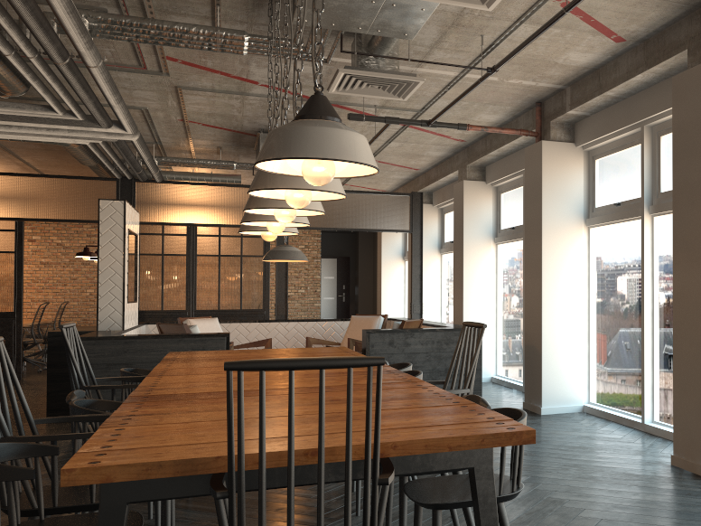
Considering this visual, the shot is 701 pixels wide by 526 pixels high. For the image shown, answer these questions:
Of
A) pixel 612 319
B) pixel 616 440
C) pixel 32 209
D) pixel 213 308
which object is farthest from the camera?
pixel 213 308

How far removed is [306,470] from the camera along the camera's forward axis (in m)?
2.22

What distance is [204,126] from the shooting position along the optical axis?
9461mm

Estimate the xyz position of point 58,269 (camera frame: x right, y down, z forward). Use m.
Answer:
(-5.11, 0.14, 15.74)

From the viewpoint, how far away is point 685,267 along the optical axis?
15.2 ft

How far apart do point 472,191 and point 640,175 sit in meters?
3.76

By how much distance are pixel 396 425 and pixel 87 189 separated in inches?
383

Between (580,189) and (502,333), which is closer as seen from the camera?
(580,189)

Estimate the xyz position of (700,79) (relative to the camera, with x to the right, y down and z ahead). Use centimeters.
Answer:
(221, -120, 449)

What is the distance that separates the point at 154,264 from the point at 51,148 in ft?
6.74

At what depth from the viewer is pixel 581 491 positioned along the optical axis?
4.25 m

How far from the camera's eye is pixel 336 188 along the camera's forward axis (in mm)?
2957

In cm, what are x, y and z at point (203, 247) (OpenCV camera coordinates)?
(-211, -23, 1245)

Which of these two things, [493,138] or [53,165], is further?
[53,165]

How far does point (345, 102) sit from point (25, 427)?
4.11m

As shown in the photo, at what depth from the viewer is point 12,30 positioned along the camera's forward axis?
5122 mm

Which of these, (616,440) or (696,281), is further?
(616,440)

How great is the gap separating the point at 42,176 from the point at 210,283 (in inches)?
103

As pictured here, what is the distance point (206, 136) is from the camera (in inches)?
396

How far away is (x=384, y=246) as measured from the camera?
15.4 meters

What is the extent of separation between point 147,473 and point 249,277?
1064 cm

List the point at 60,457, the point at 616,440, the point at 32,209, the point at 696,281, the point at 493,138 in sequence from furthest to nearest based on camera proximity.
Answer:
the point at 32,209 → the point at 493,138 → the point at 60,457 → the point at 616,440 → the point at 696,281

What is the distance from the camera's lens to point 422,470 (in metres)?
2.27
